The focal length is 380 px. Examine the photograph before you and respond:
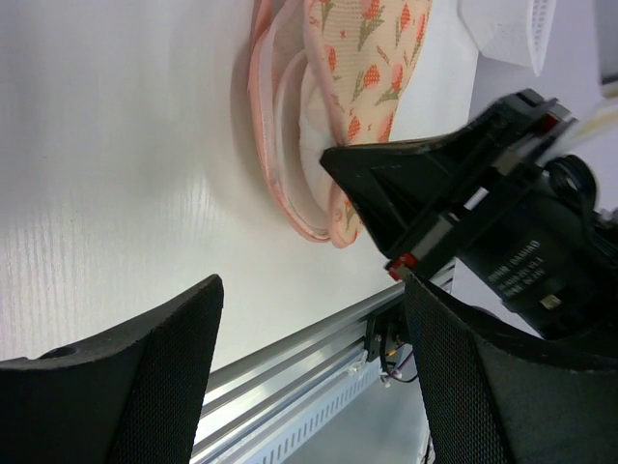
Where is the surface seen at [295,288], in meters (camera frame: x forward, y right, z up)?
(0.355, -0.017, -0.051)

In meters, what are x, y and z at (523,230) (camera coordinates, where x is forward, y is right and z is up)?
(0.164, 0.091, 0.001)

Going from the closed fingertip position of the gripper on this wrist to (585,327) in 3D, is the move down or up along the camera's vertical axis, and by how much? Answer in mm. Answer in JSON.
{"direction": "down", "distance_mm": 21}

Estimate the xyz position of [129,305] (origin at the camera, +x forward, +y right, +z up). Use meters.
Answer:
(0.221, -0.108, -0.042)

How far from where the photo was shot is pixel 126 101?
197 mm

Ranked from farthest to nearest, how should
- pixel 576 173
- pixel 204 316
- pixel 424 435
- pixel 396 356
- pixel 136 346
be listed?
pixel 424 435, pixel 396 356, pixel 576 173, pixel 204 316, pixel 136 346

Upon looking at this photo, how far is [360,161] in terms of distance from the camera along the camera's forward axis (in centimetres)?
22.3

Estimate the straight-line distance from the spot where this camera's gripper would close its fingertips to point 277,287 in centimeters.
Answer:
18.8

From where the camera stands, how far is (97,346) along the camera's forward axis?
79 mm

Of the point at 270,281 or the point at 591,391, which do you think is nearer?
the point at 591,391

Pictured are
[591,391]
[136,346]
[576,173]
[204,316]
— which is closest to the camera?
[591,391]

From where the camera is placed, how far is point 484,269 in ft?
0.588

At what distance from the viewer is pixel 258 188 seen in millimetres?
289

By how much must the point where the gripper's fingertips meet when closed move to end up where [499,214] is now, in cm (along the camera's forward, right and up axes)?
(0.6, 7.8, 2.7)

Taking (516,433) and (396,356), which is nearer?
(516,433)

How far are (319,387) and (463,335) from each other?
0.370 meters

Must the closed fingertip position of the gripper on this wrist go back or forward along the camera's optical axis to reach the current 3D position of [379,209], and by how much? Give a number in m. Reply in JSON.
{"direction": "forward", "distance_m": 0.076}

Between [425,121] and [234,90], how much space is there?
362 mm

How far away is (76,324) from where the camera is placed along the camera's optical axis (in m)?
0.198

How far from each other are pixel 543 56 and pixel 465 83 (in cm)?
15.6

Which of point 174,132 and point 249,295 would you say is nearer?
point 174,132

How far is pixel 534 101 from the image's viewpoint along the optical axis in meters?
0.168

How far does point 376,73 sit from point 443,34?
1.024 ft

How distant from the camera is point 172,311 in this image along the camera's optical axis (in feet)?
0.336

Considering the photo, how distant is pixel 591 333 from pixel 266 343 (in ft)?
0.808

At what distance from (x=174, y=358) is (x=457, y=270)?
2.695ft

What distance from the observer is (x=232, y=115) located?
255 mm
